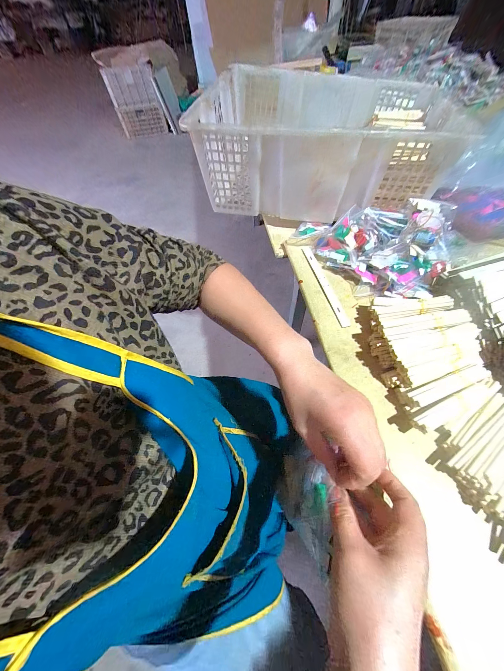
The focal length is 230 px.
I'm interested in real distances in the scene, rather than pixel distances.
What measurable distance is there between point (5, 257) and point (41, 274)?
0.79 inches

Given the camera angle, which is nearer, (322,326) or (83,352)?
(83,352)

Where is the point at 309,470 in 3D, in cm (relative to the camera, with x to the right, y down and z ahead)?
(7.0, 16.7, 28.9)

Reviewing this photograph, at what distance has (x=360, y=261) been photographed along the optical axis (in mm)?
427

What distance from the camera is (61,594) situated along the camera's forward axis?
0.521 feet

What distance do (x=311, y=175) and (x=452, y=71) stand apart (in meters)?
1.07

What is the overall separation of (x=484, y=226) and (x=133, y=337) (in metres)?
0.62

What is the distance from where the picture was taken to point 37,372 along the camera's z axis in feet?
0.52

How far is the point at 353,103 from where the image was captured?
607 millimetres

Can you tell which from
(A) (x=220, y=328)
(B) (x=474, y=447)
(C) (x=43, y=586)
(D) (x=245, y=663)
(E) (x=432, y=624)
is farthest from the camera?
(A) (x=220, y=328)

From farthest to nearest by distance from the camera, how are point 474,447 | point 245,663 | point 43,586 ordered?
point 245,663, point 474,447, point 43,586

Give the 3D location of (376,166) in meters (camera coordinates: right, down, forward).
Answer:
(0.216, -0.293, 0.405)

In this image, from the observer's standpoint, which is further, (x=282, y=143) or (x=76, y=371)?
(x=282, y=143)

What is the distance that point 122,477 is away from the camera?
19.6 centimetres

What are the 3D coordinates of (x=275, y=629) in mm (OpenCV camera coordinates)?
(37, 465, 371)

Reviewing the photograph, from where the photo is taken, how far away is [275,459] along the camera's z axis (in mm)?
416

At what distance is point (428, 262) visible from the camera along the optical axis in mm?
384

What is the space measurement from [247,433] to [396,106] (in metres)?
0.84

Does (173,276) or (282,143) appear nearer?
(173,276)

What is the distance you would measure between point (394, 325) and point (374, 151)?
11.65 inches

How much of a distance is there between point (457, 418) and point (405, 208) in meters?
0.39

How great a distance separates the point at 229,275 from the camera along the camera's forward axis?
32.4 centimetres

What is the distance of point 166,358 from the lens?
0.28 m
